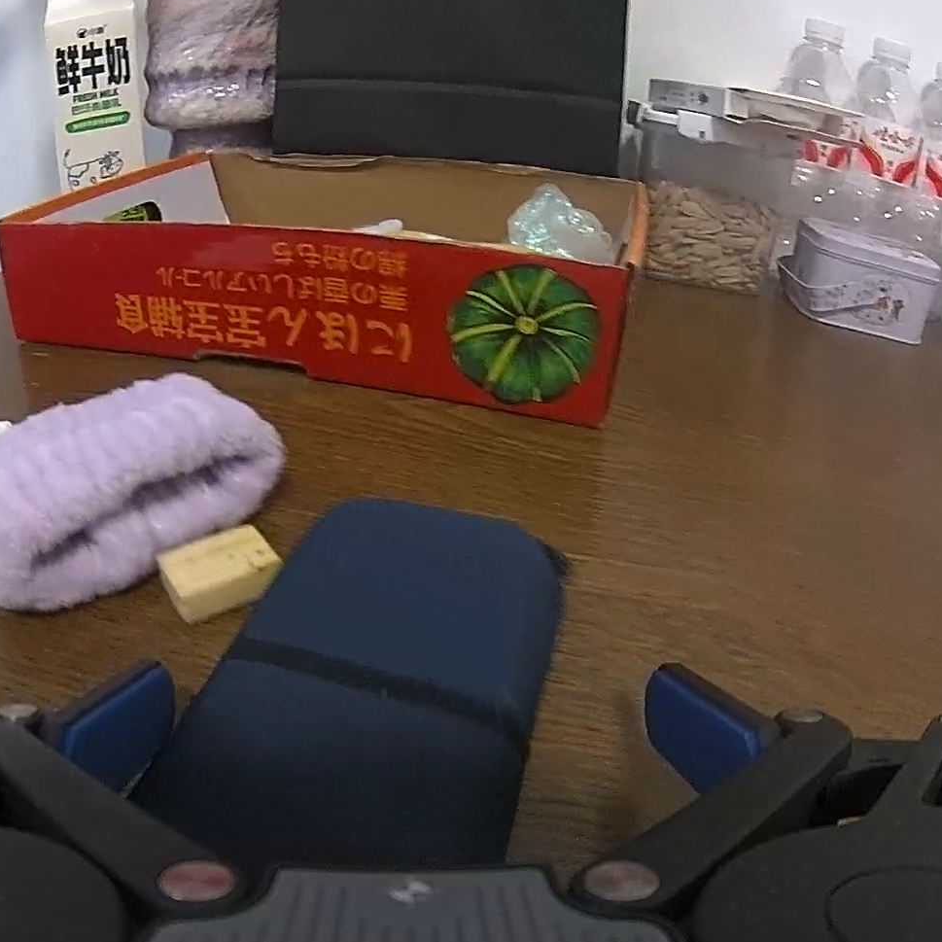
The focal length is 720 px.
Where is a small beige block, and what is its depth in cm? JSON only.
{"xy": [219, 572], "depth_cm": 19.4}
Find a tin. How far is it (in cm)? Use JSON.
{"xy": [863, 280], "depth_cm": 41.4}
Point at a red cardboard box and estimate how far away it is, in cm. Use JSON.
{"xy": [314, 304], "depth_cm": 29.6}
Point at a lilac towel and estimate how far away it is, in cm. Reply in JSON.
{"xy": [110, 484], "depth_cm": 18.6}
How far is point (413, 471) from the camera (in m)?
0.262
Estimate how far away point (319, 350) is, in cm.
30.9
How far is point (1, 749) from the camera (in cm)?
7.4
